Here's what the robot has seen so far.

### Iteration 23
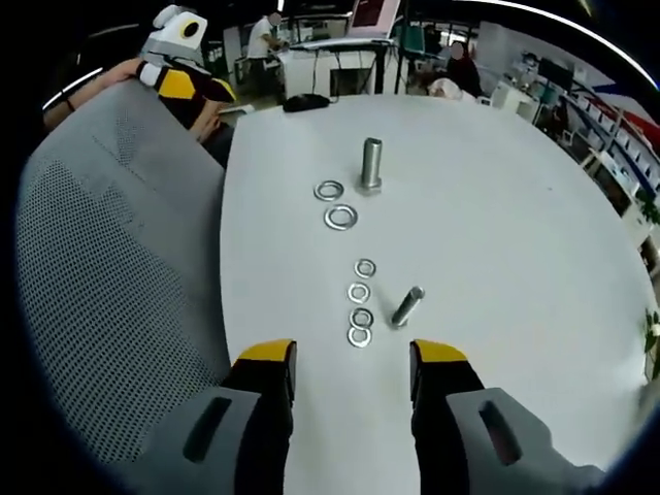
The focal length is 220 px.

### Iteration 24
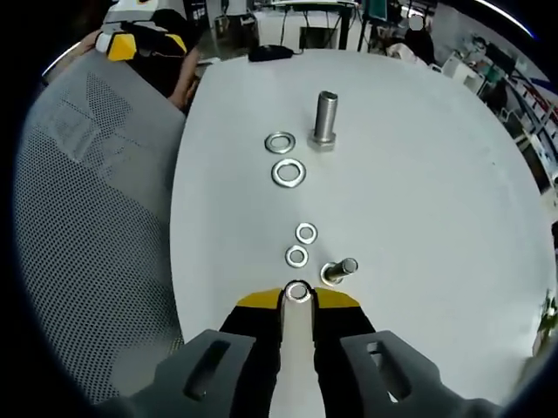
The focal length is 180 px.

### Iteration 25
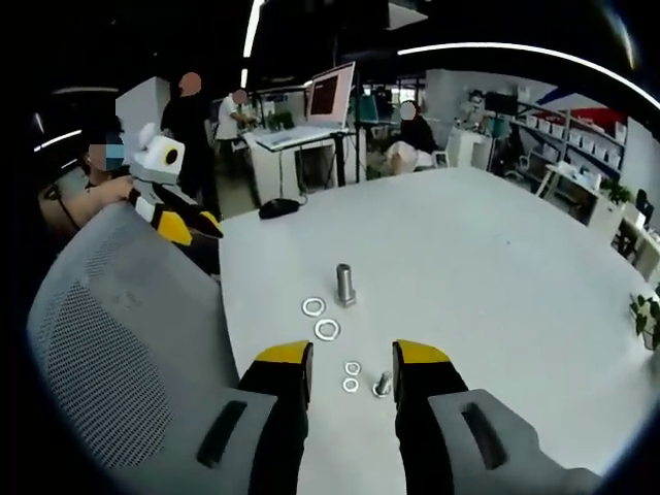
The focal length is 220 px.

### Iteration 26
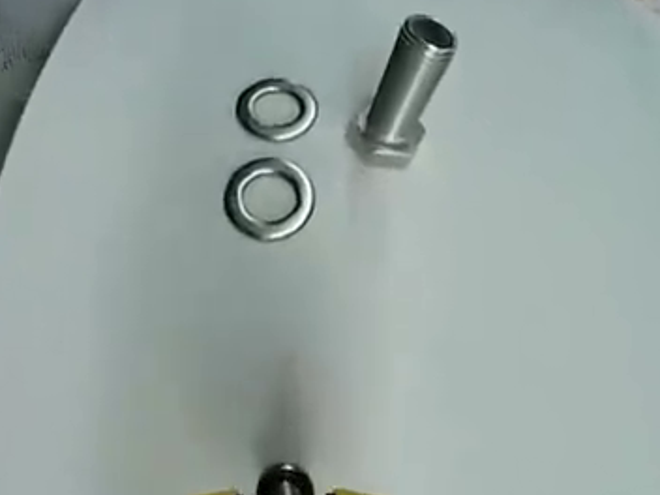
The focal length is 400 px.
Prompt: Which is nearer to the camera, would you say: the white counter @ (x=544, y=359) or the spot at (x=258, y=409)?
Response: spot at (x=258, y=409)

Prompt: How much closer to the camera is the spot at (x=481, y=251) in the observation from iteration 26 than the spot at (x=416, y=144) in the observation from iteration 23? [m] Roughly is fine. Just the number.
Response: 0.17

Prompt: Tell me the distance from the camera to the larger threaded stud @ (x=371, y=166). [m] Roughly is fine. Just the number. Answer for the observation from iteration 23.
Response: 0.23

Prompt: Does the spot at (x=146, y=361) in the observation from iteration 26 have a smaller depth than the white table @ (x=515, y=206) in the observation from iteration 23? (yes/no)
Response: yes

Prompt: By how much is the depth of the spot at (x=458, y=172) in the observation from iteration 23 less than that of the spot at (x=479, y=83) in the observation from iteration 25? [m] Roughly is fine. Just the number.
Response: 2.34

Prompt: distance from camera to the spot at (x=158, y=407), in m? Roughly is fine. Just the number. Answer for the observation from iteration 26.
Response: 0.13

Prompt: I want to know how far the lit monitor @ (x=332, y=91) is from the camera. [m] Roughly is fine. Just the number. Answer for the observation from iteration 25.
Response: 0.68

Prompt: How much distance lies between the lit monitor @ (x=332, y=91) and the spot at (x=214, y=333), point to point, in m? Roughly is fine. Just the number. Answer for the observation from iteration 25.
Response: 0.84

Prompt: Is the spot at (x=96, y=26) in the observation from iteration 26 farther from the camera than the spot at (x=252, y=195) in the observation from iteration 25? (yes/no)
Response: no

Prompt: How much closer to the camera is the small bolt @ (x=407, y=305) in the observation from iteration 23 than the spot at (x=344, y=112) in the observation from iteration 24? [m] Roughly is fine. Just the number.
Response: 0.11

